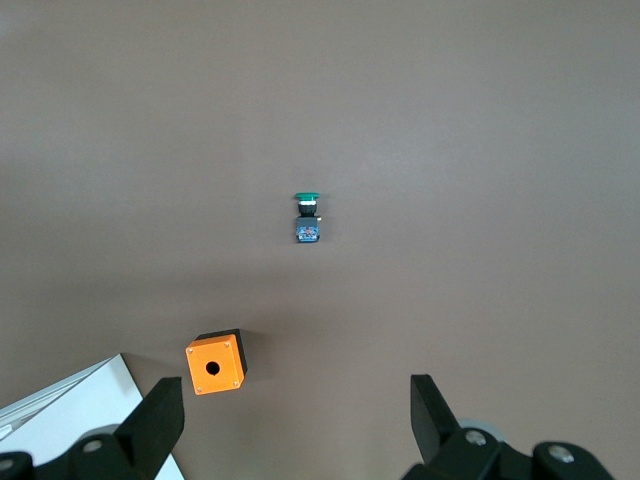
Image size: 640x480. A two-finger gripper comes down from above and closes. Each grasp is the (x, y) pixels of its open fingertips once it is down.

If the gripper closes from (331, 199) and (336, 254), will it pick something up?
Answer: No

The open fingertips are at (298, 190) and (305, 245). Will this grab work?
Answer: Yes

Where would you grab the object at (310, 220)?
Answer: [[291, 218], [325, 216]]

